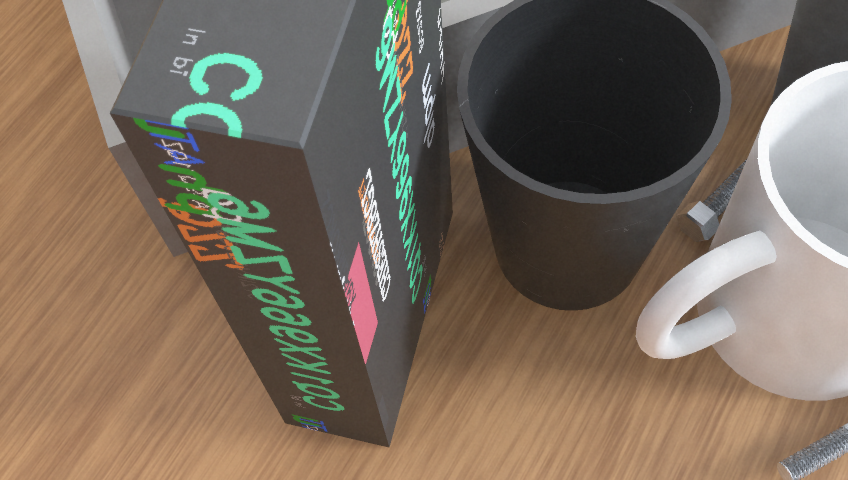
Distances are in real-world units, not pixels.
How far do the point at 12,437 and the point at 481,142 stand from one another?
0.645ft

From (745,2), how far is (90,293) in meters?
0.269

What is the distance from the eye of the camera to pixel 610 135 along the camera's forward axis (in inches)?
14.02

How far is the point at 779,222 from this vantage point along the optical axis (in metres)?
0.274

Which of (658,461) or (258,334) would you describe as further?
(658,461)

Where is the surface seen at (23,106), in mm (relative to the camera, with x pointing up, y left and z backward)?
(55, 164, -418)

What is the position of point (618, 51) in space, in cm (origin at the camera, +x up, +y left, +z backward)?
(6.0, -6.2, -32.4)

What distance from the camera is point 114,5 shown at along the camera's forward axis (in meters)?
0.437

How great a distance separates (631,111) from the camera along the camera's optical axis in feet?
1.120

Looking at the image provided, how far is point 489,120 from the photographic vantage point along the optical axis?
0.327m

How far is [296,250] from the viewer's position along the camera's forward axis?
21.9 cm

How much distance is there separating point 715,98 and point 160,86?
16.8cm

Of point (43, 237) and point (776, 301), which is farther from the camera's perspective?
point (43, 237)

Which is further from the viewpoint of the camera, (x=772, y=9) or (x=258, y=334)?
(x=772, y=9)

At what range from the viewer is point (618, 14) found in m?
0.312

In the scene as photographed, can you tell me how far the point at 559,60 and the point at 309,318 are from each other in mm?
131

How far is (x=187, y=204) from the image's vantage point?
0.212 m
